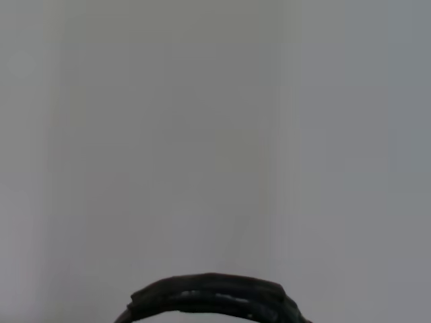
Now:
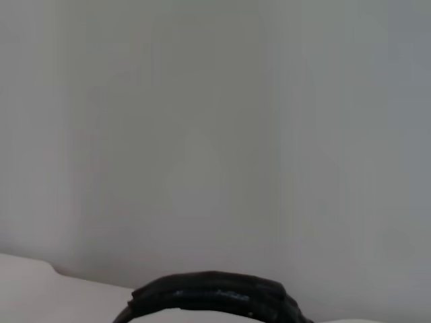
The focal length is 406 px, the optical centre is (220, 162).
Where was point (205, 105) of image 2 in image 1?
[198, 187]
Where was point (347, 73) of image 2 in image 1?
[353, 177]
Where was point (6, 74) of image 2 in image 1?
out of view
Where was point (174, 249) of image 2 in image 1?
out of view
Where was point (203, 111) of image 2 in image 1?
[195, 193]
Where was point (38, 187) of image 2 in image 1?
[2, 247]
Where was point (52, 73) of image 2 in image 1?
[36, 130]
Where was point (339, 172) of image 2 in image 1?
[337, 281]
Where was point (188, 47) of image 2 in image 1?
[186, 125]
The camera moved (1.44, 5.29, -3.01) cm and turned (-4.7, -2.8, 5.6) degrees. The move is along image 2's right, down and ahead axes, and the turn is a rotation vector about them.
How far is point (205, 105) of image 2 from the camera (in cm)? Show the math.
Match in image 1: (198, 187)
Lens distortion: small
Corrected for the turn = (198, 187) rotated by (4.7, 2.8, -5.6) degrees = (219, 155)
Shift in y = 155 - 105 = 50 px
Pixels from centre = 155 - 162 = -7 px
Depth = (focal length · move down - pixels from centre · move ahead) / shift = (406 · 5.29 - (-7) · (-3.01)) / 50 = (2147.74 - 21.07) / 50 = 2126.67 / 50 = 42.5 cm
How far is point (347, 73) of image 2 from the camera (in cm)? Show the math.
Match in image 1: (353, 177)
Lens distortion: small
Corrected for the turn = (353, 177) rotated by (4.7, 2.8, -5.6) degrees = (375, 129)
Shift in y = 129 - 73 = 56 px
Pixels from centre = 129 - 162 = -33 px
Depth = (focal length · move down - pixels from centre · move ahead) / shift = (406 · 5.29 - (-33) · (-3.01)) / 56 = (2147.74 - 99.33) / 56 = 2048.41 / 56 = 36.6 cm
